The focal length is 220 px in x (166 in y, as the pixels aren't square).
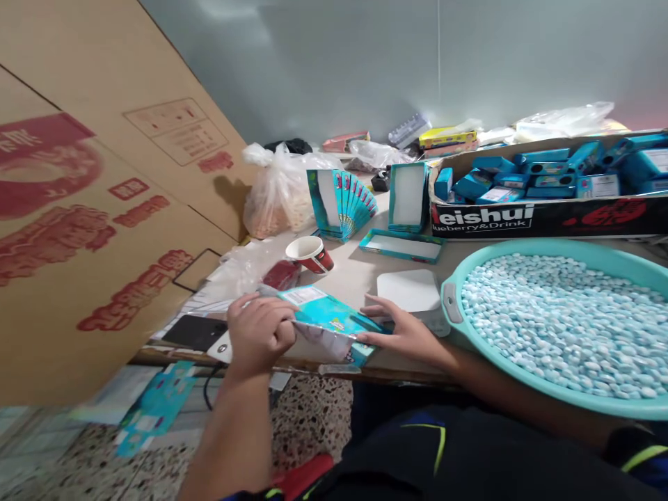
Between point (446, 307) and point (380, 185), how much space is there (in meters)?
0.66

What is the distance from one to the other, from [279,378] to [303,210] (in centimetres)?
110.6

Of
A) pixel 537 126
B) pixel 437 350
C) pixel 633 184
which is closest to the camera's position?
pixel 437 350

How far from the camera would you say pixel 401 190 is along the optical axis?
57.9cm

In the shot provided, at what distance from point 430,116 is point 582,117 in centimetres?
52.3

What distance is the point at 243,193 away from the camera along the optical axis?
0.86 meters

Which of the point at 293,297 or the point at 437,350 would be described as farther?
the point at 293,297

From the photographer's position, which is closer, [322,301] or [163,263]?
[322,301]

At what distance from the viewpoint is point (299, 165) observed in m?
0.75

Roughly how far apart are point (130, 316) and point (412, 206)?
0.77 metres

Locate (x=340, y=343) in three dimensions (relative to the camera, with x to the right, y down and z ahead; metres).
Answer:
(0.011, 0.174, 0.319)

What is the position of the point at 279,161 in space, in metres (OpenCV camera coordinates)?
(-0.158, -0.359, 0.710)

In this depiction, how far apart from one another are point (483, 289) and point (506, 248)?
121 millimetres

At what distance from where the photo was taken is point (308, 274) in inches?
24.85

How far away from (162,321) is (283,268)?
0.37 metres

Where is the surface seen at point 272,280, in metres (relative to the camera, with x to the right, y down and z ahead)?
(-0.142, 0.096, 0.568)

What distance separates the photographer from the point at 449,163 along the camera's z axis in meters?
0.58

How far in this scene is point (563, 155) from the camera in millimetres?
438

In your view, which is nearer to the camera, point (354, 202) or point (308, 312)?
point (308, 312)

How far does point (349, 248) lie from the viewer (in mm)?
647

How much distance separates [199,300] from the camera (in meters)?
0.70

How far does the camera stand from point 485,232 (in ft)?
1.53

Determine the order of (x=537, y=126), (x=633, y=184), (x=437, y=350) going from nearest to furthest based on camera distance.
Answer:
(x=437, y=350) → (x=633, y=184) → (x=537, y=126)
